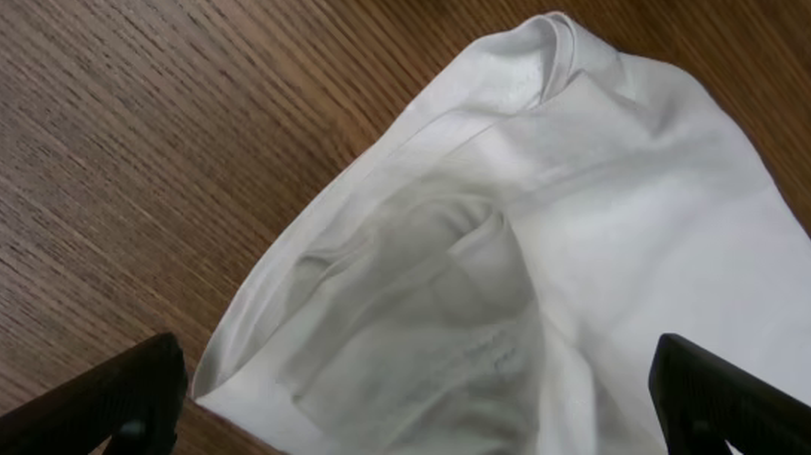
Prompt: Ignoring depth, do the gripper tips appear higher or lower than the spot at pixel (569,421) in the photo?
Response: Higher.

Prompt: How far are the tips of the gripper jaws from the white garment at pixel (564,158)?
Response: 3.1 inches.

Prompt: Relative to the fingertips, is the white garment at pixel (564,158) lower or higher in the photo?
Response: Higher.

